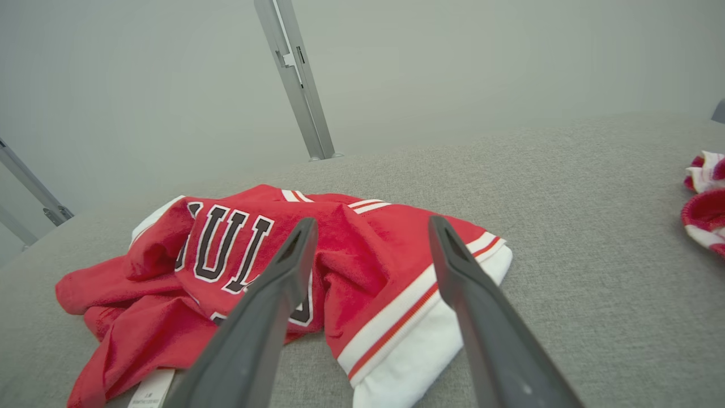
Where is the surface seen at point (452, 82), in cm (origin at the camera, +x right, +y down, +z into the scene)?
(20.3, -26.8, 61.4)

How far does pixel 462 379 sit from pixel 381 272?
2.84 inches

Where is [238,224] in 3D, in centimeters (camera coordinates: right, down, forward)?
(-9.0, 1.5, 20.5)

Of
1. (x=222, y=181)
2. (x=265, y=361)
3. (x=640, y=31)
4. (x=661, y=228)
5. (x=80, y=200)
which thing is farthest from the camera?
(x=80, y=200)

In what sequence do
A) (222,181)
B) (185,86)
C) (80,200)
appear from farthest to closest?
(80,200) → (185,86) → (222,181)

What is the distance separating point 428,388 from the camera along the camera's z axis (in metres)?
0.15

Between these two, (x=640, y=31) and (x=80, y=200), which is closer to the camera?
(x=640, y=31)

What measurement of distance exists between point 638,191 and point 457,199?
0.15 metres

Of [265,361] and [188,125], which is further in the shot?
[188,125]

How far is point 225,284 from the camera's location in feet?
0.67

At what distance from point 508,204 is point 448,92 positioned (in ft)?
1.51

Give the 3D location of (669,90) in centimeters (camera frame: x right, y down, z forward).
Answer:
(69.5, -25.4, 58.6)

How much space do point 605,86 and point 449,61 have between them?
0.35 meters

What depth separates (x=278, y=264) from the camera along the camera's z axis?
0.08 metres

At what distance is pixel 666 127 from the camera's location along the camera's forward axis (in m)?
0.31

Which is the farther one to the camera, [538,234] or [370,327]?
[538,234]

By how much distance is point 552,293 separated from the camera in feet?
0.58

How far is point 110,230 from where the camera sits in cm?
38.3

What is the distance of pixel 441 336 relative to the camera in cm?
14.5

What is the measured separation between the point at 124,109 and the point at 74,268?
0.60m

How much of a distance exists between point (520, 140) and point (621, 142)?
104mm

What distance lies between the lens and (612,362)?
0.14 metres

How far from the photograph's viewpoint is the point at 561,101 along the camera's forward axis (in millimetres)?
619
